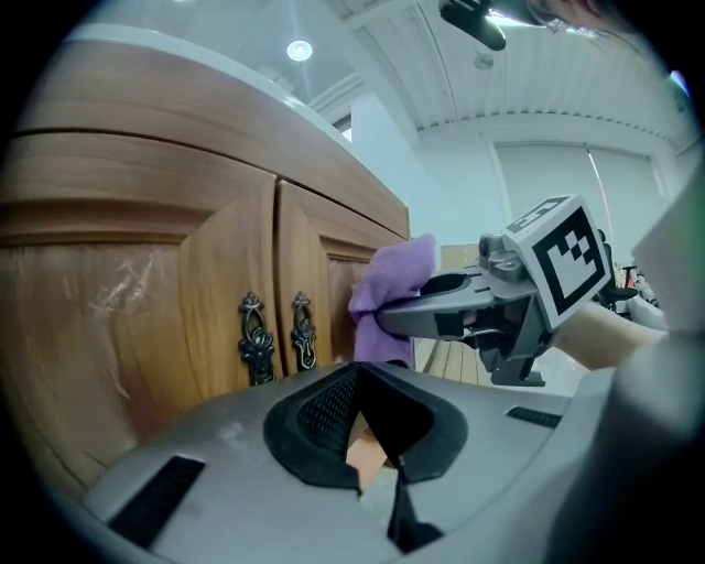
<question>Does the handles at (258,347) sit beyond the 4 cm mark from the camera? Write 1 for yes and 0 for no.</question>
<answer>1</answer>
<question>How far does the handles at (258,347) sit from the cloth at (391,297) in cm? Digits only.</question>
<answer>10.6</answer>
<question>Which is the more distant of the point at (251,326) and the cloth at (391,297)?</question>
<answer>cloth at (391,297)</answer>
<question>Judging from the image, how far is the point at (372,172) from the point at (367,310) in cm? Digits only.</question>
<answer>19.8</answer>
<question>Could you tell me how far apart the point at (448,207) and the point at (418,213) really are in cm? Digits only.</question>
<answer>43.5</answer>
